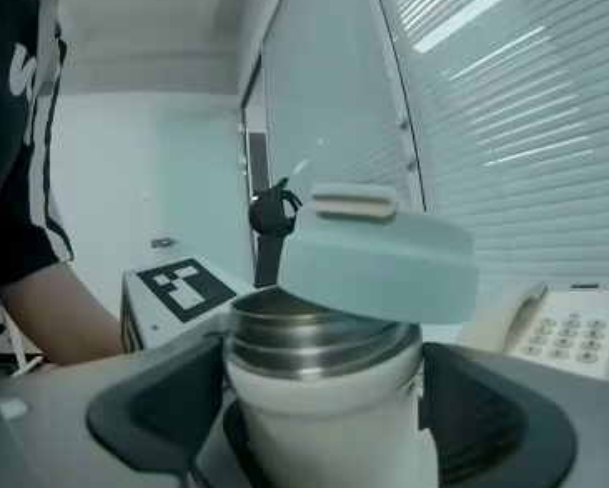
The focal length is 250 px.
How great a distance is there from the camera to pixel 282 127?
1271 mm

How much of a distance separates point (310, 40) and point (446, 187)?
90.3 cm

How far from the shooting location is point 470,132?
0.386 metres

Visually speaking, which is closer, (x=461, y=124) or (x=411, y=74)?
(x=461, y=124)

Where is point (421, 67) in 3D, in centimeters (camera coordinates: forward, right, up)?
(44.7, 25.5, 38.9)

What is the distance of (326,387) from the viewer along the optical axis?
64mm

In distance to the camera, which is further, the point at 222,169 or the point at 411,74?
the point at 222,169

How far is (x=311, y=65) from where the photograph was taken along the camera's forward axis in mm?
899

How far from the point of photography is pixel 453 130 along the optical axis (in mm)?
418

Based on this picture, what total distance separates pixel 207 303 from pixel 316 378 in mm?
120

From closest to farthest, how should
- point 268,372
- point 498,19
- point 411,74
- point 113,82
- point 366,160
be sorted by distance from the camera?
point 268,372 < point 498,19 < point 411,74 < point 366,160 < point 113,82

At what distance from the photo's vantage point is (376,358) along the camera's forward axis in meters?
0.067

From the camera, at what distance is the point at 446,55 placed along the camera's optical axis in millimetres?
387

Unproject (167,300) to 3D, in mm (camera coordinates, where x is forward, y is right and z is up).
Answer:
(151, -87, -37)

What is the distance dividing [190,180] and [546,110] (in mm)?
2371

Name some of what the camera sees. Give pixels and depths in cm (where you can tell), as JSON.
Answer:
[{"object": "white bottle", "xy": [325, 468]}, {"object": "black strap", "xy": [270, 255], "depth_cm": 89.9}]

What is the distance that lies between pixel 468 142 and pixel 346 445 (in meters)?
0.505

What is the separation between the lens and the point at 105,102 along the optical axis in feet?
5.944
